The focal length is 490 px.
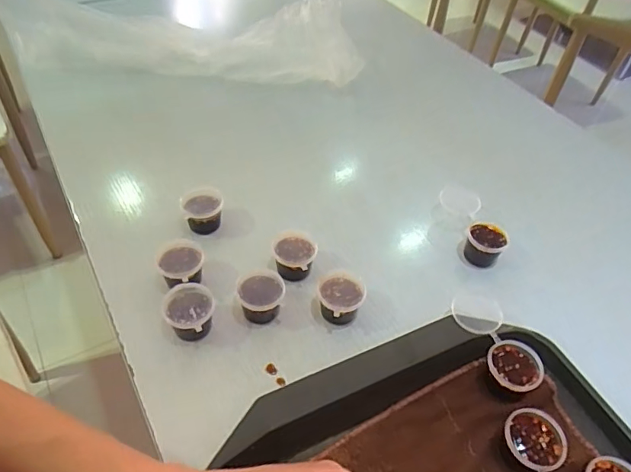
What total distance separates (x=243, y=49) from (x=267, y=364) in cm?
45.2

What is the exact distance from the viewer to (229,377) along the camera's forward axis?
0.38m

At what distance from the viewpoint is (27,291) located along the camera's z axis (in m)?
1.23

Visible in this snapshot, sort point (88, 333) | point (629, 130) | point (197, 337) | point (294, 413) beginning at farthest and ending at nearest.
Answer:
point (629, 130), point (88, 333), point (197, 337), point (294, 413)

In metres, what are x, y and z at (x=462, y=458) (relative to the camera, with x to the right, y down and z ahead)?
(0.102, 0.154, 0.339)

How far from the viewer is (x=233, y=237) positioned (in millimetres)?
470

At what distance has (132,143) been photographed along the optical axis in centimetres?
73.8

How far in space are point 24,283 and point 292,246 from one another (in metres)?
1.08

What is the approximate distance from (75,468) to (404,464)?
0.672ft

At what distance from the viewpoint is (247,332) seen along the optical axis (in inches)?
15.81

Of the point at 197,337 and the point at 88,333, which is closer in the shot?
the point at 197,337

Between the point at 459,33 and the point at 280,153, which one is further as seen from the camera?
the point at 459,33

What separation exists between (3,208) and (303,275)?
1.26 metres

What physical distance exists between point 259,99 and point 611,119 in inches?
69.40

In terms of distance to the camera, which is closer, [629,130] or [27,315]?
[27,315]

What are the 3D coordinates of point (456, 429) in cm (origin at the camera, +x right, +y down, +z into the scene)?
(10.2, 13.9, 35.2)

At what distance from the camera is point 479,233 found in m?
0.46

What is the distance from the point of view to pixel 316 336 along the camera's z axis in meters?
0.41

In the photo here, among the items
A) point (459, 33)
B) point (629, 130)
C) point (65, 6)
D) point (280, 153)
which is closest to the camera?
point (65, 6)

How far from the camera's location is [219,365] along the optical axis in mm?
382

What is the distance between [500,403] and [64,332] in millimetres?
1089

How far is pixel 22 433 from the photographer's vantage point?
0.27 metres

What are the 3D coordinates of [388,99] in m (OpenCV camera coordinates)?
(0.098, -0.184, 0.658)
